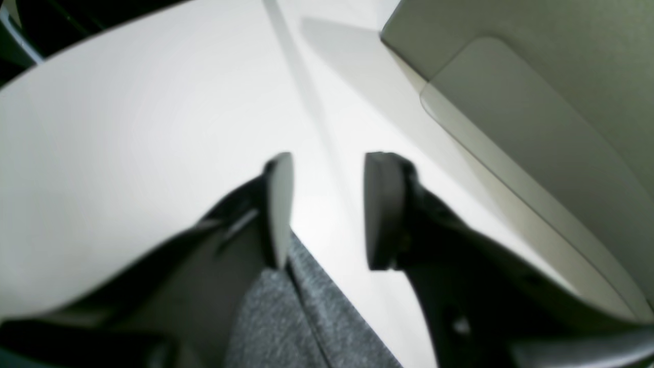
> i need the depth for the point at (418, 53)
Roughly 40.3cm from the viewpoint.
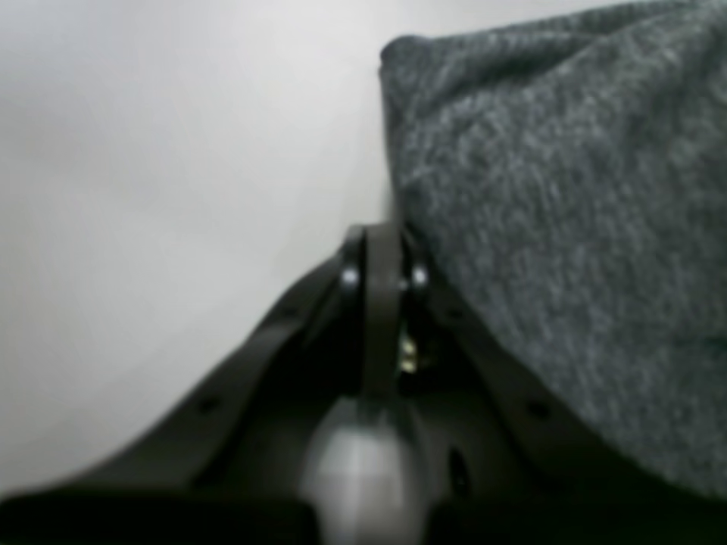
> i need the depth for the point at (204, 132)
Roughly 11.5cm from the viewpoint.
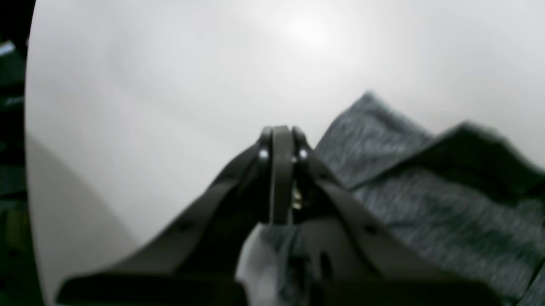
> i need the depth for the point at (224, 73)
Roughly 19.7cm from the viewpoint.
